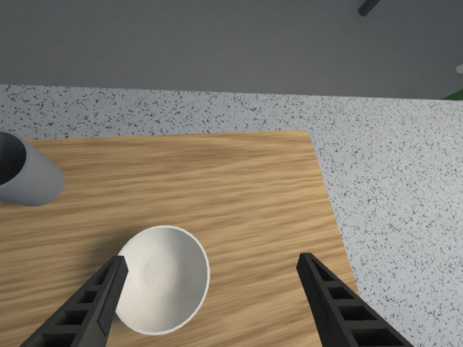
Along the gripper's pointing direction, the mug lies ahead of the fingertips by 17.7 cm.
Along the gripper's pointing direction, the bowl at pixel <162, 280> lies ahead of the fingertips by 12.1 cm.
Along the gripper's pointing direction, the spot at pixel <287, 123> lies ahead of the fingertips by 38.5 cm.
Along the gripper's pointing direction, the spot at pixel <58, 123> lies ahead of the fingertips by 27.6 cm.
